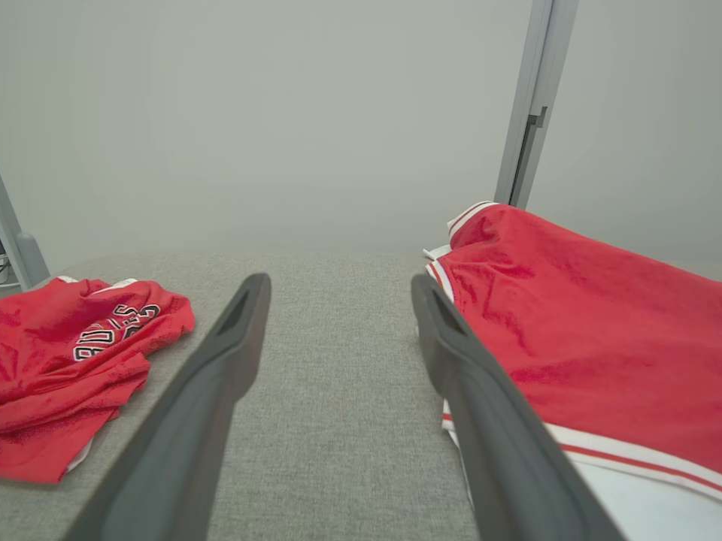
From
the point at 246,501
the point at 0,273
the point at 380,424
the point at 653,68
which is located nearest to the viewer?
the point at 246,501

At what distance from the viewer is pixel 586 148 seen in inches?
24.95

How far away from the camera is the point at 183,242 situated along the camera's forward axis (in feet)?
2.397

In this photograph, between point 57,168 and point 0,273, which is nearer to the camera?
point 57,168

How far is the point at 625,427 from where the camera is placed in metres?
0.212

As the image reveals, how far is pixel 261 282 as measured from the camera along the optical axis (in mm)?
99

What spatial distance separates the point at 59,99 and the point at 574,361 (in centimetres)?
83.9

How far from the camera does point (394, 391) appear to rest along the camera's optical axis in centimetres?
24.0

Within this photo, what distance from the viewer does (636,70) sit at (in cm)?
57.0

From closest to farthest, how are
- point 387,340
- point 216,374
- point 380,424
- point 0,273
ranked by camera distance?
point 216,374 < point 380,424 < point 387,340 < point 0,273

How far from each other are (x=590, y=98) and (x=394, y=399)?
62.4 cm

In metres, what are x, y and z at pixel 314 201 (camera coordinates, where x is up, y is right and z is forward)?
(0.130, -0.086, 0.685)

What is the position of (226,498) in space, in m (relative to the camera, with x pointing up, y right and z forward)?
(-0.114, -0.067, 0.181)

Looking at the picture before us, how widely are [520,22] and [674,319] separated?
0.485 metres

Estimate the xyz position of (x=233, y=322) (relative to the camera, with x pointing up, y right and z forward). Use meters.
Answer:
(-0.012, -0.030, 0.087)

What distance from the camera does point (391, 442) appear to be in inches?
8.21

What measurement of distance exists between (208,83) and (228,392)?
65.4cm

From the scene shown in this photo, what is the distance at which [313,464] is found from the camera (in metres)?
0.197

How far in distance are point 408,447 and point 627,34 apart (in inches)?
27.26

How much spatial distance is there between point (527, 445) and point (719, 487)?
21.5cm

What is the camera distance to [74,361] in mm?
230

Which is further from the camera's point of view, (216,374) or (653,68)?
(653,68)
